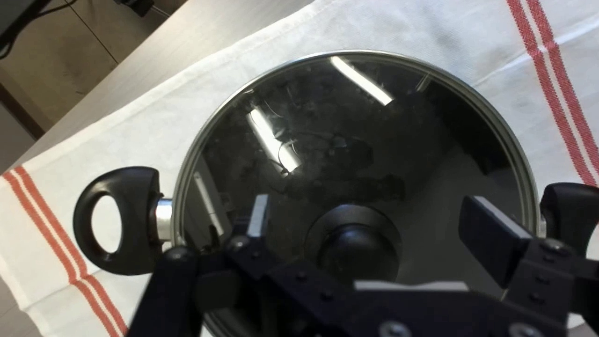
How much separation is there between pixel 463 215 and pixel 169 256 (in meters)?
0.127

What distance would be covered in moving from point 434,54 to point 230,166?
0.217 m

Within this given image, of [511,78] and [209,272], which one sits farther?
[511,78]

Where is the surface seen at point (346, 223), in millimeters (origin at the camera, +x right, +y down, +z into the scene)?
(27, 32, 203)

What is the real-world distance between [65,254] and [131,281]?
0.245ft

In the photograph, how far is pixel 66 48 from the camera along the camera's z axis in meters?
1.187

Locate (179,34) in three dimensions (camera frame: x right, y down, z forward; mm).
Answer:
(-113, -127, 322)

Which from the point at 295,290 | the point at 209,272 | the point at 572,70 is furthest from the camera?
the point at 572,70

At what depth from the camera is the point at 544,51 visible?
0.309m

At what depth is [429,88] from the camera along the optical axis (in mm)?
220

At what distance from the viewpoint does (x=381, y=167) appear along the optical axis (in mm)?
217

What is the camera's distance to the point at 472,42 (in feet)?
1.021

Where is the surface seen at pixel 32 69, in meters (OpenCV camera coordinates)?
(-0.938, -0.353, 1.206)

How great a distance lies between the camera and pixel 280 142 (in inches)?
8.56

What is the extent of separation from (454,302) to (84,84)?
1.422 meters

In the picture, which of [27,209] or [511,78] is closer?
[511,78]

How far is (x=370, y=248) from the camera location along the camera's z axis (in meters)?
0.191

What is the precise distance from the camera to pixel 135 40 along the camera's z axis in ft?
3.848

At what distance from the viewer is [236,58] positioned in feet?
1.060

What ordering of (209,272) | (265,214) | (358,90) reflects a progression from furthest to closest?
(358,90) → (265,214) → (209,272)

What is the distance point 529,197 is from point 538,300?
17.0cm

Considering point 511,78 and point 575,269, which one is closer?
point 575,269

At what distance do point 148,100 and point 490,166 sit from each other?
0.300 meters
